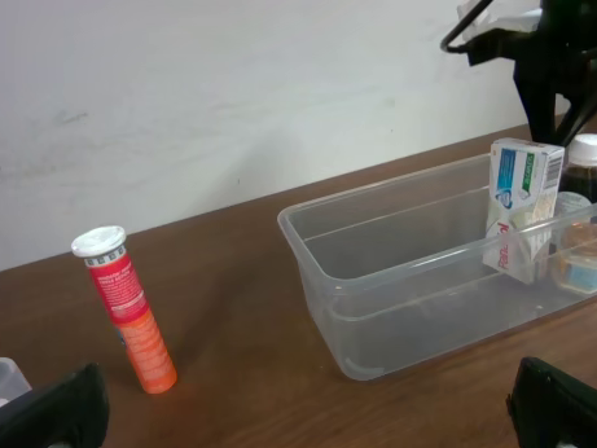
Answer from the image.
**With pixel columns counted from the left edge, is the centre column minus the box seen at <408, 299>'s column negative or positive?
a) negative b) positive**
a

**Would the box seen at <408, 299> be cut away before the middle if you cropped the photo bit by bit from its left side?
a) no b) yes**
a

